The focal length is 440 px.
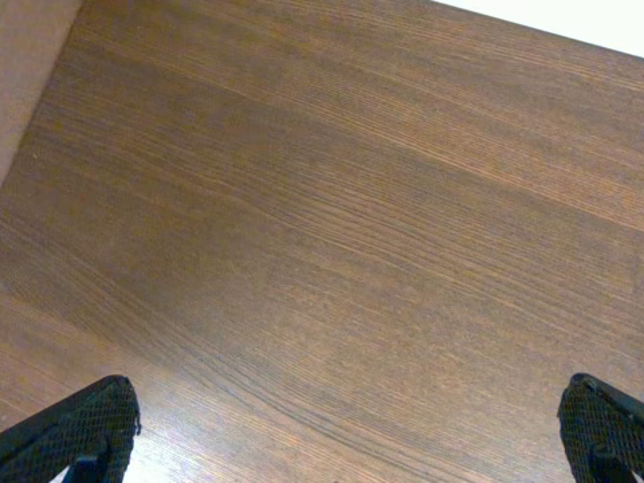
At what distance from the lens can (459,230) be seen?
0.384 meters

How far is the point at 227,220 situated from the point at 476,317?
0.250m

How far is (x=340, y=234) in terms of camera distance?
1.333 ft

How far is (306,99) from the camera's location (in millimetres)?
428

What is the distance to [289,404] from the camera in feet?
1.310

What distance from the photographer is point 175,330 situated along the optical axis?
0.431m

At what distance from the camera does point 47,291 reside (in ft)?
1.526

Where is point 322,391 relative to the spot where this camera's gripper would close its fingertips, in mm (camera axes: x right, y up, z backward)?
(-5, -101, -299)

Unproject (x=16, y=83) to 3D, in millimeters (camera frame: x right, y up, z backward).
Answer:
(-314, 163, -469)

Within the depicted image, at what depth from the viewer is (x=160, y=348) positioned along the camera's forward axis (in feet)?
1.416

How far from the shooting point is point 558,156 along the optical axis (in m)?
0.373

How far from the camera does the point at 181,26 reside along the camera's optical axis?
0.466m

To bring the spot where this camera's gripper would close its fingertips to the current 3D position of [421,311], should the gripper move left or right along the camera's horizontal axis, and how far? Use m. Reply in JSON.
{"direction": "right", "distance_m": 0.083}

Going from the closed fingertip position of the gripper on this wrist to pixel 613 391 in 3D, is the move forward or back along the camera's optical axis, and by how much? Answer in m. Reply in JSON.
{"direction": "back", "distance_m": 0.017}

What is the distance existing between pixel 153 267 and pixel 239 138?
0.502 feet

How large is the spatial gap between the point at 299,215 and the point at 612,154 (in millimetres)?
285

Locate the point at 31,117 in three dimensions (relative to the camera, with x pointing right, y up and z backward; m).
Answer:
(-0.314, 0.135, -0.492)

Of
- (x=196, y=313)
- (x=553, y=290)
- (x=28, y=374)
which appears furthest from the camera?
(x=28, y=374)

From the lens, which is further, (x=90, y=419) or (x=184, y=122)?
(x=184, y=122)

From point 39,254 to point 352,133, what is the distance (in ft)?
1.138

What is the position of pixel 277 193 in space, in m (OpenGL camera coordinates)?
(-0.042, 0.046, -0.424)

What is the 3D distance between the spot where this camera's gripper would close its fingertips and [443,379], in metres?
0.308

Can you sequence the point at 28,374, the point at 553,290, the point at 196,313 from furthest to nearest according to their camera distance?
the point at 28,374 → the point at 196,313 → the point at 553,290

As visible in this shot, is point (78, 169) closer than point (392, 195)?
No

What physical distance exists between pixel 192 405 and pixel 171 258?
143mm

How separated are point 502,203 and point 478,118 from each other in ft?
0.268

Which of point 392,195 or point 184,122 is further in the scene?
point 184,122
